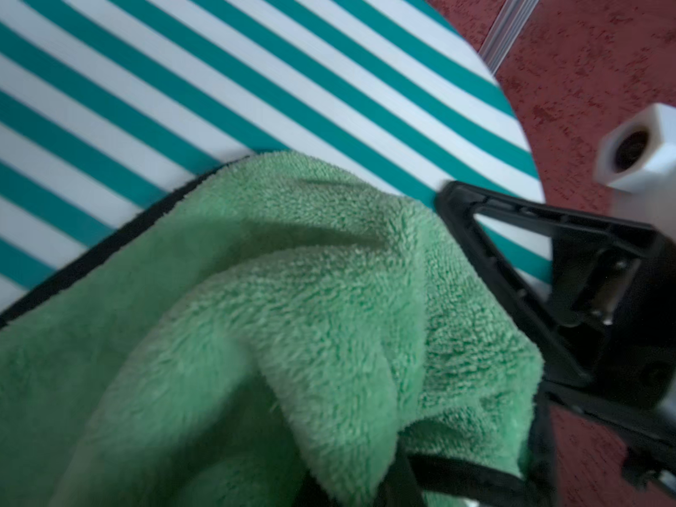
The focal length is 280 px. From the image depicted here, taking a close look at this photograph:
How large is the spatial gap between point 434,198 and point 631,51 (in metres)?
0.49

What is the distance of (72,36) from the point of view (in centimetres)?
11.8

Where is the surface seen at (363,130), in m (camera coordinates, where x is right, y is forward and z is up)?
(0.012, 0.126, 0.051)

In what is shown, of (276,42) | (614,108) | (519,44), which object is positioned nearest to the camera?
(276,42)

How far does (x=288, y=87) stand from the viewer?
124mm

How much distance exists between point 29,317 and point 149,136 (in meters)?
0.07

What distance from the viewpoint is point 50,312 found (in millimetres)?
92

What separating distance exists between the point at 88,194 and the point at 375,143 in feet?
0.36

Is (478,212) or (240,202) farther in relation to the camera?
(478,212)

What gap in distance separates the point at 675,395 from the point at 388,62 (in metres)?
0.15

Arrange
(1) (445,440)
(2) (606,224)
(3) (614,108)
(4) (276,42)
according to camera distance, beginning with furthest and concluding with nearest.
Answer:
(3) (614,108), (4) (276,42), (2) (606,224), (1) (445,440)

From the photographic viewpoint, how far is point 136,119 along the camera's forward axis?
4.53 inches

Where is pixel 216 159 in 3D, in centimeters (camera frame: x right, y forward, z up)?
(-4.7, 11.5, 3.4)

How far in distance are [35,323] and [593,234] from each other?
19.1 centimetres

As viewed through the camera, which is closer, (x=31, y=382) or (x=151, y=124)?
(x=31, y=382)

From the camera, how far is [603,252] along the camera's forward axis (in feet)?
0.34

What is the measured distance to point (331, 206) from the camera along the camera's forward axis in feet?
0.29

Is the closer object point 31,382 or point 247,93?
point 31,382

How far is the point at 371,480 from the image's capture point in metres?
0.06

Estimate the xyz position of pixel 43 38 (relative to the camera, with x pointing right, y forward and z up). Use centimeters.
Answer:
(-11.3, 11.7, 7.8)

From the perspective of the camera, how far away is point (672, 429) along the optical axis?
68mm

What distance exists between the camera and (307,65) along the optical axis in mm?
127

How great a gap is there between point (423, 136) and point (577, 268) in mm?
82
